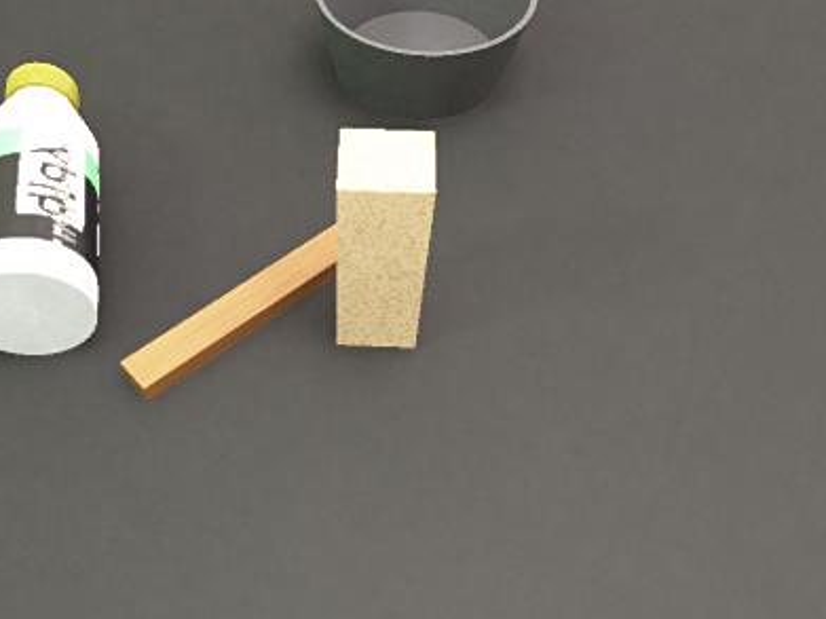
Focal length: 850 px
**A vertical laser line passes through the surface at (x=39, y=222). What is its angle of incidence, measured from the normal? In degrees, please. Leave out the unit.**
22

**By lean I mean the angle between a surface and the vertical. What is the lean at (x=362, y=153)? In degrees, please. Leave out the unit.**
90

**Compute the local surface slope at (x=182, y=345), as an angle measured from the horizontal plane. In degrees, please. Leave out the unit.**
1

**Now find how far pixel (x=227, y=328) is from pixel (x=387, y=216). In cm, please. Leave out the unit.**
8

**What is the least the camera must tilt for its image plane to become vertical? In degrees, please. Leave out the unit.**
51

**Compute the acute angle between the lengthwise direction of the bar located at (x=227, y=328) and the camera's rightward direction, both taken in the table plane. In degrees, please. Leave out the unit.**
44

